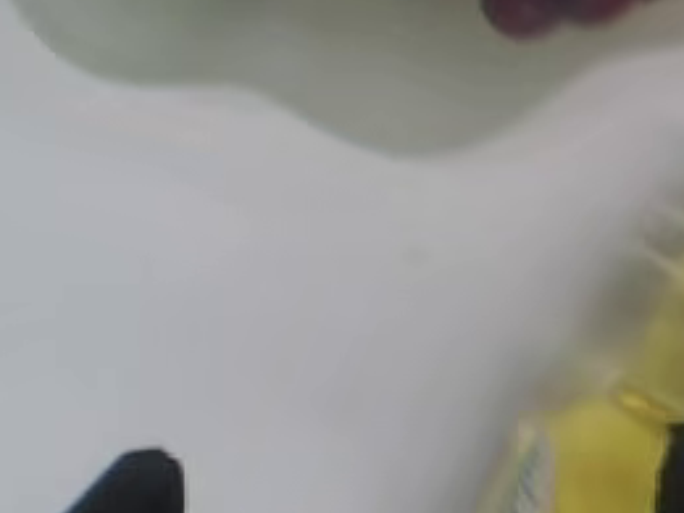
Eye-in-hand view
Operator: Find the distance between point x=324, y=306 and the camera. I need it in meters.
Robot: roughly 0.32 m
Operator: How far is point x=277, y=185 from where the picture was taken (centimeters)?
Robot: roughly 32 cm
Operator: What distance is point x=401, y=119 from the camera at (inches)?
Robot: roughly 12 in
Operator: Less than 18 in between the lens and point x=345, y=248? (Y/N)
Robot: Y
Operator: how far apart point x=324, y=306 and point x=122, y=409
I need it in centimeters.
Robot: roughly 6 cm
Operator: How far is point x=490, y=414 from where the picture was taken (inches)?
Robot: roughly 13 in
